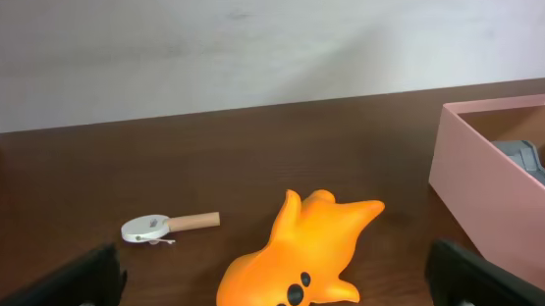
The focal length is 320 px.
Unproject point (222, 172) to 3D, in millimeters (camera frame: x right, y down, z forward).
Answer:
(-69, 26, 441)

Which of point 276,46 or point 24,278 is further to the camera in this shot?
point 276,46

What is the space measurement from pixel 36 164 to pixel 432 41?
707 millimetres

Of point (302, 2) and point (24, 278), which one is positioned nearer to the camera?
point (24, 278)

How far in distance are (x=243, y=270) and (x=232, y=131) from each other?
33.9cm

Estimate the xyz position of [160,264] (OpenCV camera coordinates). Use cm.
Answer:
(-10.9, 10.9, 31.5)

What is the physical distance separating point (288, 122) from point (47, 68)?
17.53 inches

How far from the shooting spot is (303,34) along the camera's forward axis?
553 mm

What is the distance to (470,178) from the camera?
0.939ft

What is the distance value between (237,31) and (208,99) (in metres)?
0.138

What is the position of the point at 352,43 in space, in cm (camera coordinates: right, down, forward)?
(14.2, -19.6, 56.3)

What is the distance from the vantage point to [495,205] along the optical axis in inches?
10.03

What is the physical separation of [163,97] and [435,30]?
0.513m

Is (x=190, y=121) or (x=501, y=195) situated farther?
(x=190, y=121)

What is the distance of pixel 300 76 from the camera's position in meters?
0.592

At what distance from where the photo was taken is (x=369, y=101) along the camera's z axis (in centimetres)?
58.9

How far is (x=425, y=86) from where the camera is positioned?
60.7 cm

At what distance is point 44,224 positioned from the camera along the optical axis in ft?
1.263

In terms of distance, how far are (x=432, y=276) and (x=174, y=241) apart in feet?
0.957

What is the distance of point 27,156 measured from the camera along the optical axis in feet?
1.770

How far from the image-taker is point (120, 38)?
55.0 cm

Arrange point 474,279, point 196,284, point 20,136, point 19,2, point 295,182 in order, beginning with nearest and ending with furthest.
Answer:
point 474,279
point 196,284
point 295,182
point 19,2
point 20,136

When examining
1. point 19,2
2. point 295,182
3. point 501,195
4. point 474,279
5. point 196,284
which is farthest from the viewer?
point 19,2
